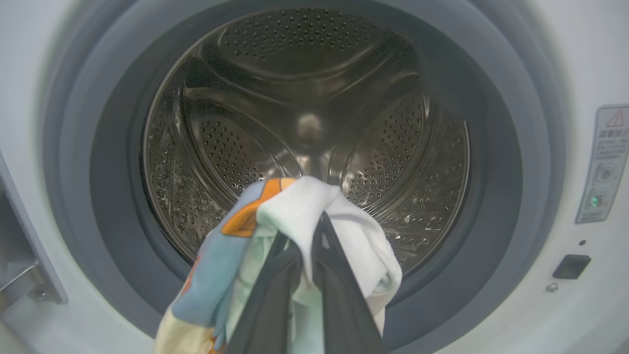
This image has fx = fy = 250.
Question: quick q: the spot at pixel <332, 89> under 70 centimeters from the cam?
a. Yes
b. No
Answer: a.

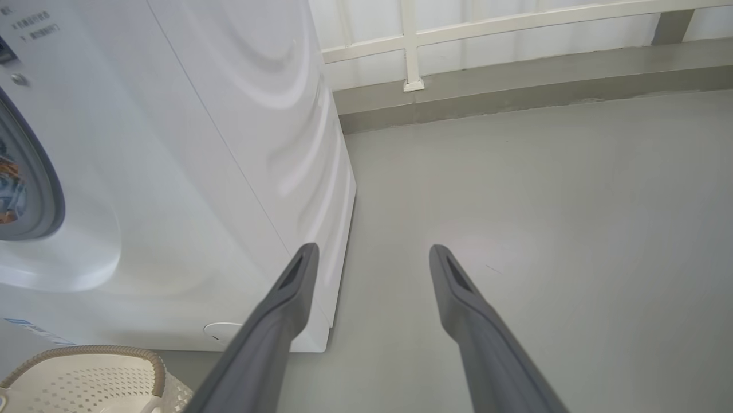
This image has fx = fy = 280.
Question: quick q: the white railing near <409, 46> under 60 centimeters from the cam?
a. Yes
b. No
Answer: b.

